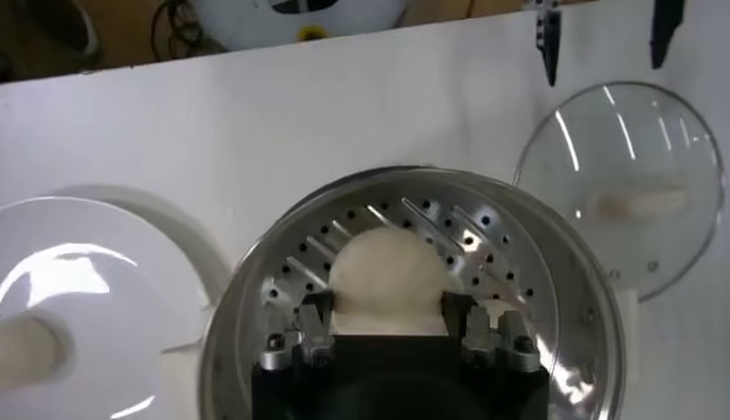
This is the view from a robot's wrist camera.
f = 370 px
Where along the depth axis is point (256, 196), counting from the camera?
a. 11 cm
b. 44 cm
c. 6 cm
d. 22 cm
b
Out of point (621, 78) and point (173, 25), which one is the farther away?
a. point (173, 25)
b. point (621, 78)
a
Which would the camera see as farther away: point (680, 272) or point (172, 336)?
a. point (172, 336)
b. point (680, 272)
b
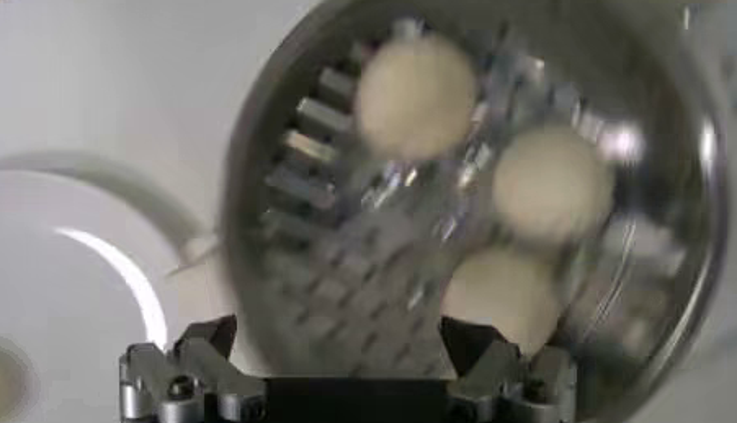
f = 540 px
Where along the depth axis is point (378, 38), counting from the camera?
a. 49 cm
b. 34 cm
b
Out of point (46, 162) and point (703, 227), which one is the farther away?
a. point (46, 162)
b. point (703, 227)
a
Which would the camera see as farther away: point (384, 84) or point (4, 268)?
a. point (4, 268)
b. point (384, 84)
a
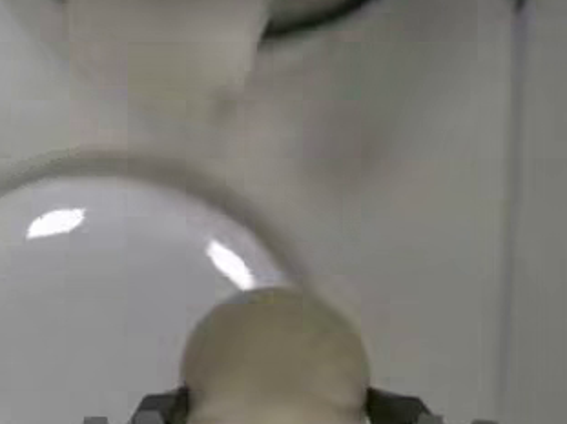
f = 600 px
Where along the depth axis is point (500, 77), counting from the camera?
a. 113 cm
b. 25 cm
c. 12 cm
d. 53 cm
d
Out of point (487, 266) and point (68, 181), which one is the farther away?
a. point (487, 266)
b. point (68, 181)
a
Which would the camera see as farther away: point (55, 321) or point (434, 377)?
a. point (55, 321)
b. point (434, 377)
b
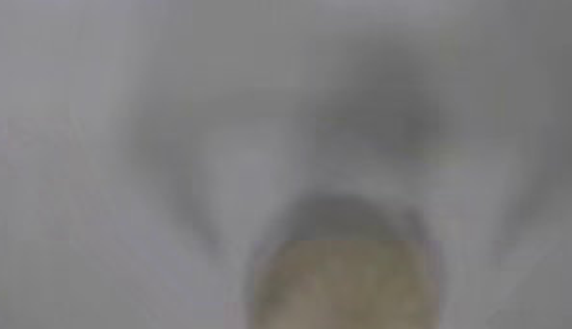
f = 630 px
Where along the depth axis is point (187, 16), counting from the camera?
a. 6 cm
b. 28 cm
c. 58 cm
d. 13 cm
b
